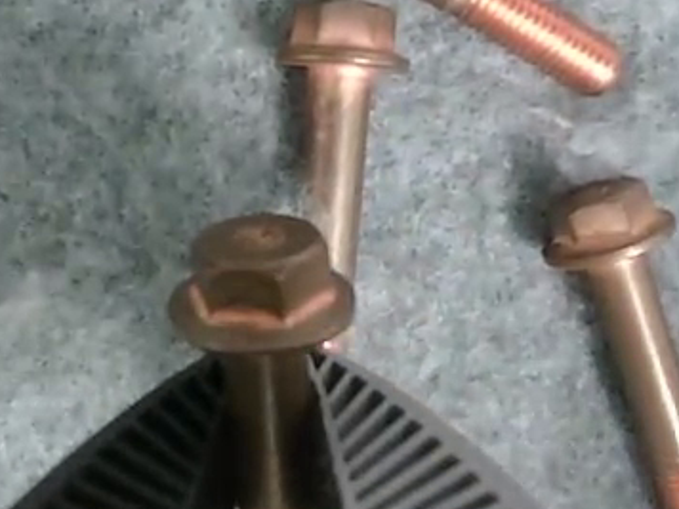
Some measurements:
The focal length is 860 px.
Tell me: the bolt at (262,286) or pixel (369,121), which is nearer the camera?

the bolt at (262,286)

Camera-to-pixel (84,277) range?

13.8 cm

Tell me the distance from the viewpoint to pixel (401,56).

13.1 cm

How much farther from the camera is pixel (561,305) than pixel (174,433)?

3.9 cm

